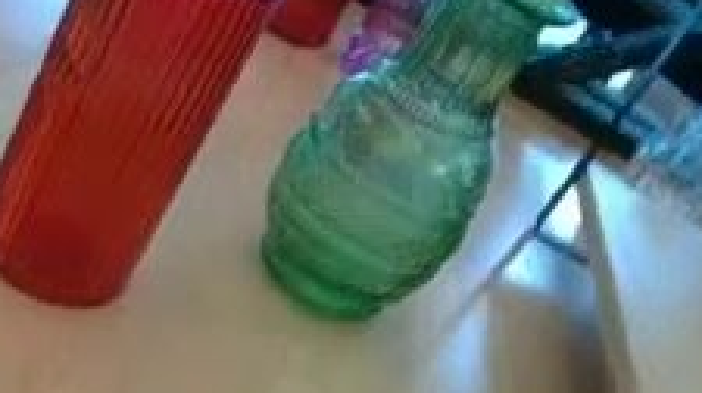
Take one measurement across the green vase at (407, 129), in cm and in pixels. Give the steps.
Physical size ≈ 6.3 cm
Endpoints: (347, 79), (484, 193)
Size in pixels = √((484 - 347)² + (193 - 79)²) = 178 px
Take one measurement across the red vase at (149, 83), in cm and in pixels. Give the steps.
Physical size ≈ 4.9 cm
Endpoints: (55, 36), (217, 117)
Size in pixels = √((217 - 55)² + (117 - 36)²) = 181 px
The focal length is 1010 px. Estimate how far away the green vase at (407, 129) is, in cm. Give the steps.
Distance = focal length · physical size / size in pixels = 1010 · 6.3 / 178 = 35.7 cm
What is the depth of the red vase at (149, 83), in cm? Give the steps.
Distance = focal length · physical size / size in pixels = 1010 · 4.9 / 181 = 27.3 cm
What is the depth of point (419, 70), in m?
0.343
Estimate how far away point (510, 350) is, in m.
0.428
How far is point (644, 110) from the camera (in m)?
0.716
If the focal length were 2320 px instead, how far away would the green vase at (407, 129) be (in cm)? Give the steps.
Distance = focal length · physical size / size in pixels = 2320 · 6.3 / 178 = 82.1 cm
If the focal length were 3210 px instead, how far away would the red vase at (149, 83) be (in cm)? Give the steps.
Distance = focal length · physical size / size in pixels = 3210 · 4.9 / 181 = 86.9 cm
